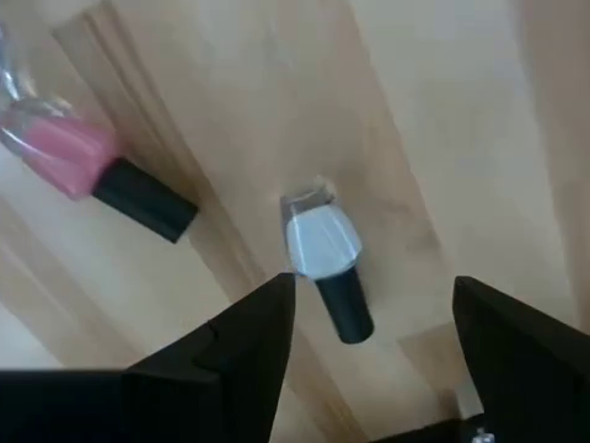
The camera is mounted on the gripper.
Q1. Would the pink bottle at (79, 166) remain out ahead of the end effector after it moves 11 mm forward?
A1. yes

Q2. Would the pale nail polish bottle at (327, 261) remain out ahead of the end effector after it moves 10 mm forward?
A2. yes

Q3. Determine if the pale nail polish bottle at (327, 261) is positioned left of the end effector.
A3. yes

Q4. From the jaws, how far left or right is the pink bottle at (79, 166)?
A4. From here, 0.090 m to the left.

